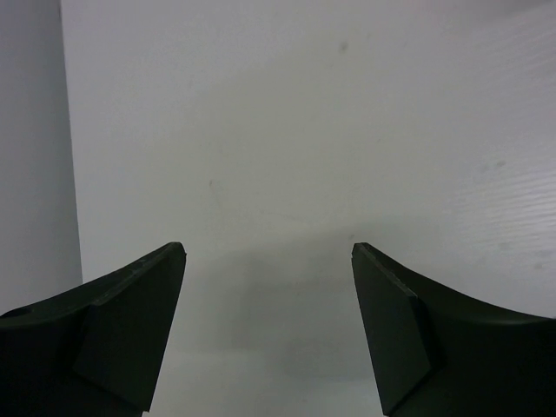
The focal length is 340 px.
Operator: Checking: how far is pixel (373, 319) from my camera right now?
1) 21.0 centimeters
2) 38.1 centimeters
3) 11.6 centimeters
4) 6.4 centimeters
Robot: 3) 11.6 centimeters
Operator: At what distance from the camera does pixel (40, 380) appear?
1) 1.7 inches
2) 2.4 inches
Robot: 2) 2.4 inches
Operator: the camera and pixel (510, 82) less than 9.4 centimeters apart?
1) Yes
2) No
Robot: 2) No
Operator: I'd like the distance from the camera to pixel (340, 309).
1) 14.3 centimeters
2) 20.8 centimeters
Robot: 2) 20.8 centimeters
